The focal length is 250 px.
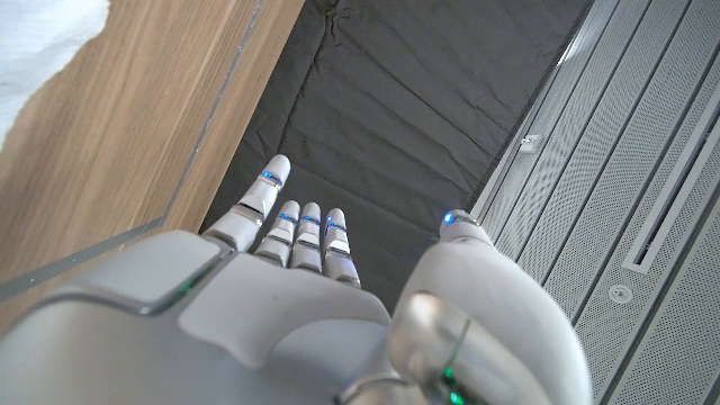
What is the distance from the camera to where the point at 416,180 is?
0.926 metres

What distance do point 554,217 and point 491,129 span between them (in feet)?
2.864

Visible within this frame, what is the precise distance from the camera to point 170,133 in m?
0.299

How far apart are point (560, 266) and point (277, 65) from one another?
1.578 m

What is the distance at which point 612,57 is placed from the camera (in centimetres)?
154.2

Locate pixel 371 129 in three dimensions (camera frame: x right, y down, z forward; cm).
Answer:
(5.6, -24.3, 83.1)

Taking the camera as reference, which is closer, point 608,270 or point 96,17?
point 96,17

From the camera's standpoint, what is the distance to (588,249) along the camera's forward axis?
4.033 feet

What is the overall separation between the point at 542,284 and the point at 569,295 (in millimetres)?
139

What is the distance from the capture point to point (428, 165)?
92.3 cm

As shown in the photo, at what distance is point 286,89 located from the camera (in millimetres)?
718

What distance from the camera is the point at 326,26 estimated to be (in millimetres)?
718

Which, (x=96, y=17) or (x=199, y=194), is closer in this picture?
(x=96, y=17)

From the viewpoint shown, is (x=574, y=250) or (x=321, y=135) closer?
(x=321, y=135)

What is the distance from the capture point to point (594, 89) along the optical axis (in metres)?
1.558

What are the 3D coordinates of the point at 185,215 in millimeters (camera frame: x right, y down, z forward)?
(-329, 12, 483)

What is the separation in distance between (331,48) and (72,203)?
70.2 cm
